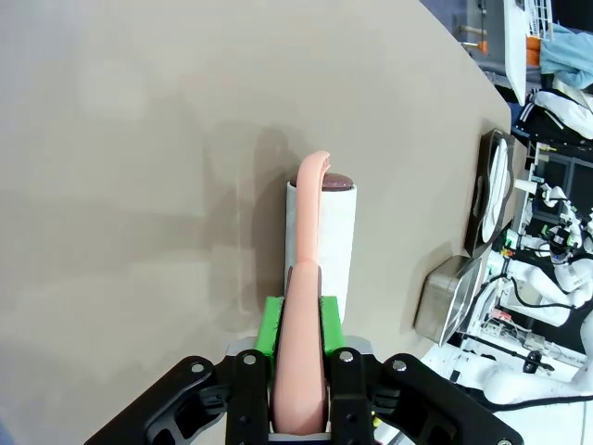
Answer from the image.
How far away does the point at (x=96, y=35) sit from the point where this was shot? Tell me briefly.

Approximately 4.4 inches.

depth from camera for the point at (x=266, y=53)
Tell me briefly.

7.2 inches from the camera.

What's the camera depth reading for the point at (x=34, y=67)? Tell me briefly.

I'd estimate 3.8 inches.

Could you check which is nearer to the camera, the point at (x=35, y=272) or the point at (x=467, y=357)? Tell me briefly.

The point at (x=35, y=272) is nearer the lens.

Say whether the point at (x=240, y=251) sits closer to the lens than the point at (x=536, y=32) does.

Yes.

